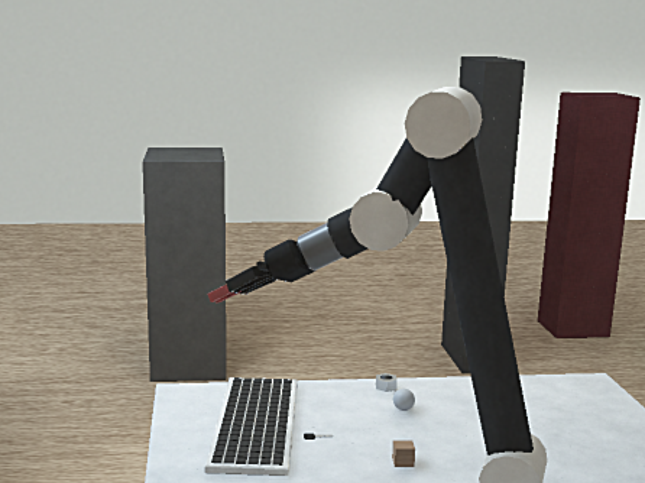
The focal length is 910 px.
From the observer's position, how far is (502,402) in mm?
1088

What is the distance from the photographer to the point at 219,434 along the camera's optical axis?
147.4 centimetres

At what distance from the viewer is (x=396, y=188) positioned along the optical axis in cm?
110.1

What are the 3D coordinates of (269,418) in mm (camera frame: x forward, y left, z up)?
(1538, 90, -304)

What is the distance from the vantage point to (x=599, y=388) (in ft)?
5.752

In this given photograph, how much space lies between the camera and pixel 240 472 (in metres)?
1.375

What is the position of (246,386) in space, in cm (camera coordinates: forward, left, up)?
(167.0, 14.1, -27.0)

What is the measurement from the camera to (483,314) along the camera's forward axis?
107.1 cm

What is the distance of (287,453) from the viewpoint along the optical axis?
1422mm

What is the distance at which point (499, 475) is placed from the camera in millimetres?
1095

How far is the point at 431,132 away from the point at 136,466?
6.468 feet
